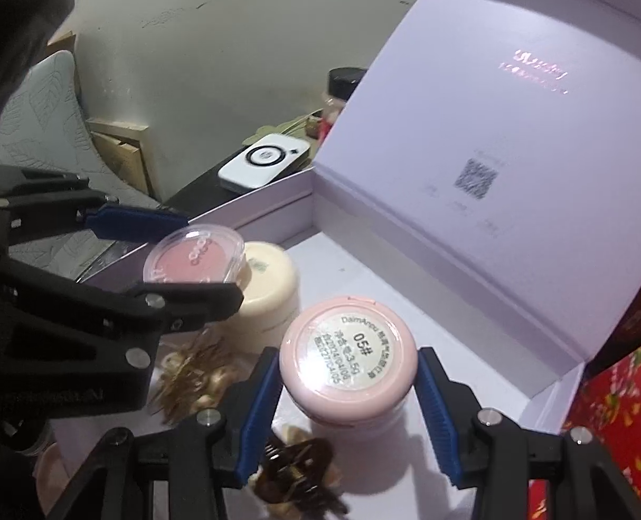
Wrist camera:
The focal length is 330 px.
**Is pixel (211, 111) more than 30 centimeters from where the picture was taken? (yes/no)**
Yes.

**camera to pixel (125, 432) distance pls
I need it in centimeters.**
7 centimeters.

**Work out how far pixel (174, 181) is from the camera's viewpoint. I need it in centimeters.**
74 centimeters.

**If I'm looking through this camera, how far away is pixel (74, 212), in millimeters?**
119 millimeters.

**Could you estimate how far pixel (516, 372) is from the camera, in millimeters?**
162 millimeters.

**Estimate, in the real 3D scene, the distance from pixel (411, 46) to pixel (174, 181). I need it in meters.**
0.70 meters.

